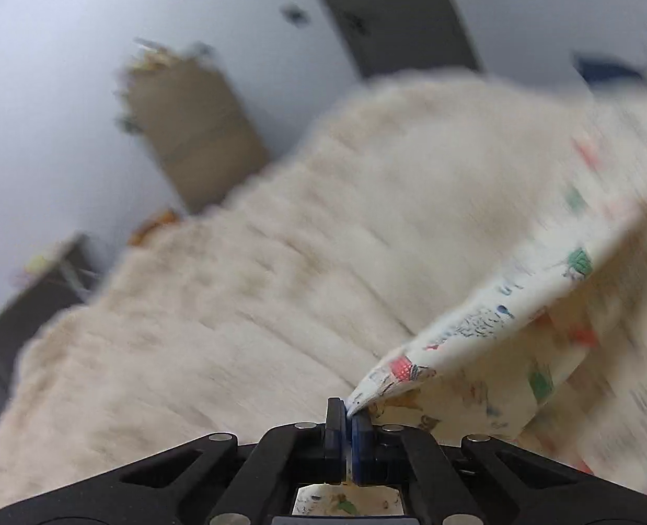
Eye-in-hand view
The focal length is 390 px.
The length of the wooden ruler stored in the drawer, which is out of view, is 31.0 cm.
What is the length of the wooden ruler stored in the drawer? The wooden ruler is 31.0 cm long.
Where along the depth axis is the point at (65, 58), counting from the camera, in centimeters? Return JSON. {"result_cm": 124.2}
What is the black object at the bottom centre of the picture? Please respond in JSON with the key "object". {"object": "robotic gripper"}
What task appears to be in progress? Lifting or folding printed fabric.
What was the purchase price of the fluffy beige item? Cannot be determined from the photo.
